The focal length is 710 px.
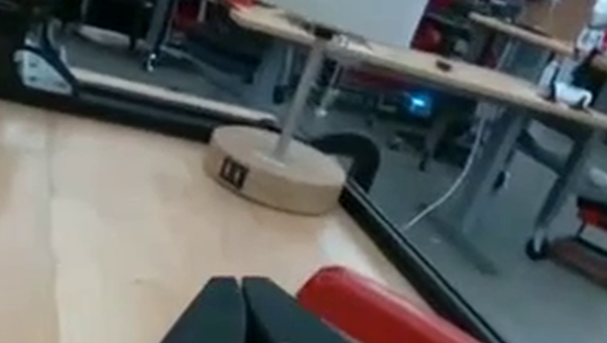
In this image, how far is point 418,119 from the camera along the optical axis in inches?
169.06

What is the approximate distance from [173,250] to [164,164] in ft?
0.570

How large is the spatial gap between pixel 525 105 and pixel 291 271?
2599mm

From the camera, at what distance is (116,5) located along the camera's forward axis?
3880 millimetres

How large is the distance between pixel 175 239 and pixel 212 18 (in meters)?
3.415

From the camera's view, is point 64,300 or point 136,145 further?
point 136,145

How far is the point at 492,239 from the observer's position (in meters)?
3.582

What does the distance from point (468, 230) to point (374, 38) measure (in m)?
3.077

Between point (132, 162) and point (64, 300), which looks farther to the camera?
point (132, 162)

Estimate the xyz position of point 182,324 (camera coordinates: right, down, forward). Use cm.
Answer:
(-1.5, 1.8, 8.4)

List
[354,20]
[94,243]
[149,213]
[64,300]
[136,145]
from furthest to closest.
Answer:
[136,145]
[354,20]
[149,213]
[94,243]
[64,300]

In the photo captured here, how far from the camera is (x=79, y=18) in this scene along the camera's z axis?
3873 millimetres

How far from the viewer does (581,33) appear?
341.3 cm

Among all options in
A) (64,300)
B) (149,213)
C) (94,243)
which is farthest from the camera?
(149,213)

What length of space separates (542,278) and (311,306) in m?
3.131

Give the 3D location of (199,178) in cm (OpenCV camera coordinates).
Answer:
(-10.1, 0.6, 67.1)

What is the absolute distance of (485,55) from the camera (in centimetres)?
407.1

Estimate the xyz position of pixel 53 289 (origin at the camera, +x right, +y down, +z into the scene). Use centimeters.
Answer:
(-15.1, 7.1, 40.8)

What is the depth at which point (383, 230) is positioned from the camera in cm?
67.0

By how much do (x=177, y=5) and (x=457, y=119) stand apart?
5.471 feet

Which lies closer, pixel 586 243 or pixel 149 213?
pixel 149 213

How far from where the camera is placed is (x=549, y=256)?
11.864ft

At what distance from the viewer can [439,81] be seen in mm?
2866
